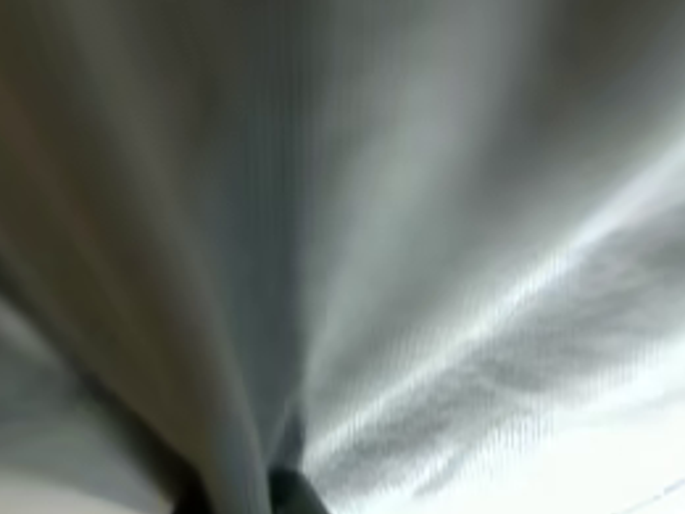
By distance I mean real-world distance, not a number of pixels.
Can you estimate how far point 43,40 is from point 459,254? Roughly is fine. My estimate is 5cm.
Distance of point 578,101 from the lens? Roughly is fine. Looks like 9cm.
Quick one: depth of point 51,270? Roughly is fine. Close to 7cm.
Length of the straight line joining point 578,101 and point 72,83? Roughly is fine. 5cm or so.
When you look at this photo, can you tell me which of the two, point 462,133 or point 43,40, is positioned farther away from the camera that took it? That's point 462,133.
What depth does the camera see point 3,67 at? Roughly is fine. Approximately 6cm.
